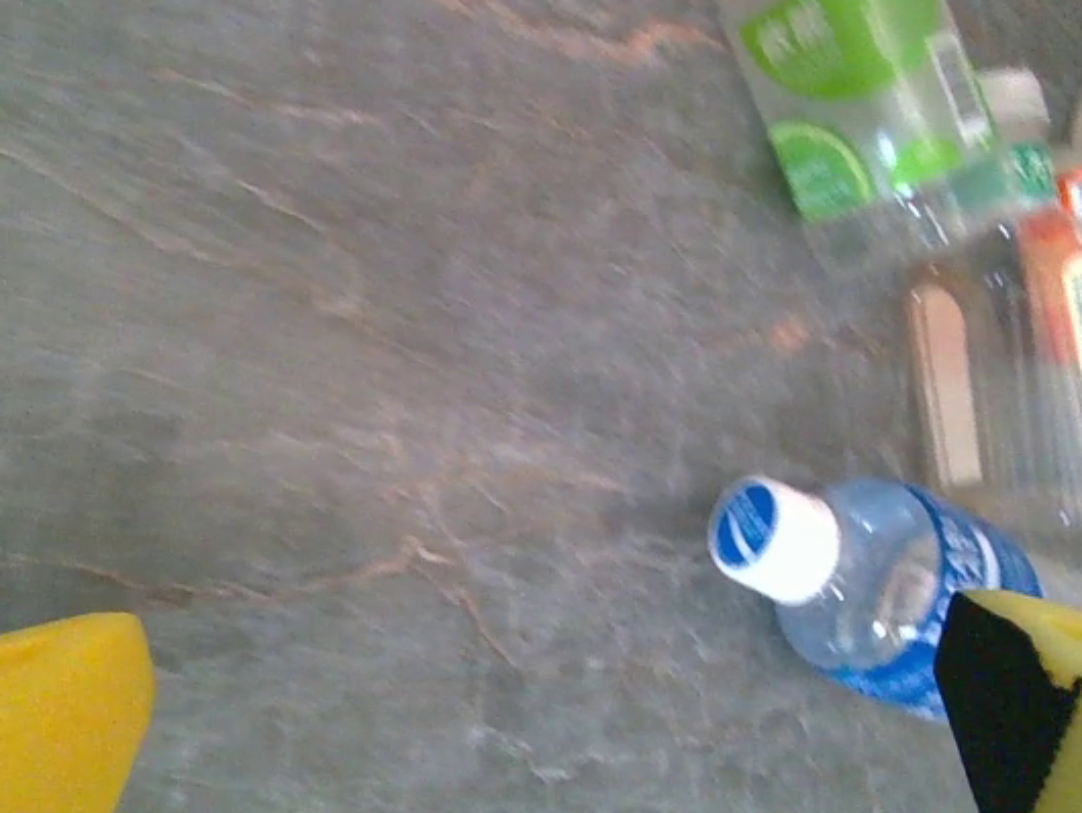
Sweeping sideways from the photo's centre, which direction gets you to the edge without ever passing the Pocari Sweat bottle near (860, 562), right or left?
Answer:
left
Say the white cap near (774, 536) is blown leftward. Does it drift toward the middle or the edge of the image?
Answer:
the middle
